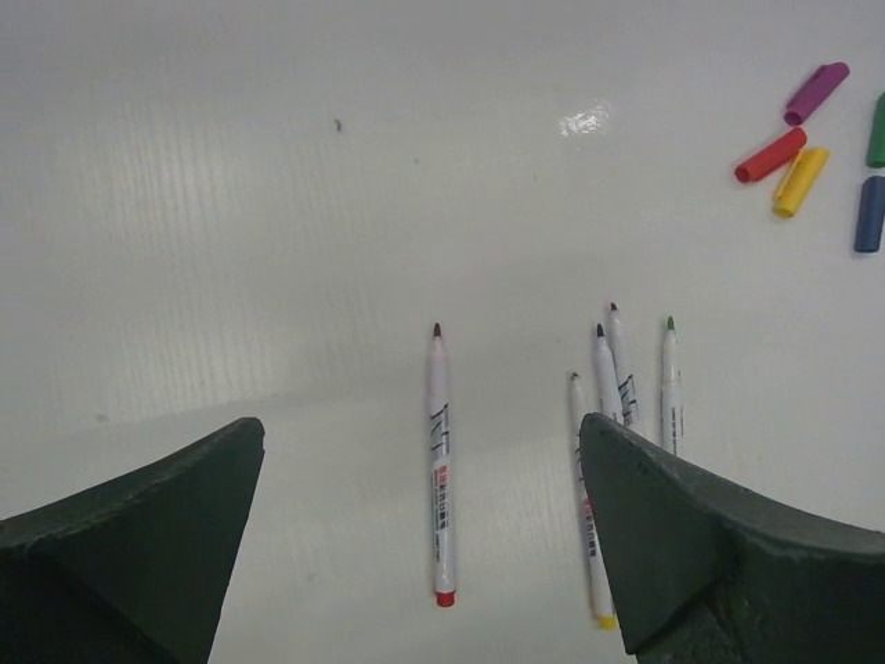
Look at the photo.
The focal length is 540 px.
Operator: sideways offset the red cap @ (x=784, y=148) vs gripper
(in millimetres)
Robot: 192 millimetres right
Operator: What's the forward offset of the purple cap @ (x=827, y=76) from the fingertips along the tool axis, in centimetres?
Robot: 22.1 centimetres
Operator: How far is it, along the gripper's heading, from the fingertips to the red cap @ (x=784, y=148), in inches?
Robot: 7.4 inches
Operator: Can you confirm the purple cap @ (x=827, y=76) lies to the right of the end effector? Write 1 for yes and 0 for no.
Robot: 1
